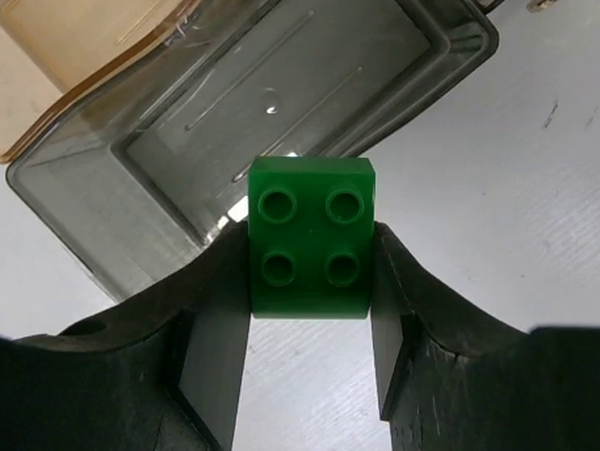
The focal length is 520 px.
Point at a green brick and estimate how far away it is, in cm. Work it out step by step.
Position in the image: (310, 220)
Edge pixels: (311, 158), (311, 317)
Apparent span = 317 - 158 = 159 px
Actual span: about 4.2 cm
Distance = focal length * actual span / apparent span = 520 * 4.2 / 159 = 13.7 cm
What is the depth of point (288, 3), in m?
0.23
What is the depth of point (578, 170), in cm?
22.8
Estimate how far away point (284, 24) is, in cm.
22.7
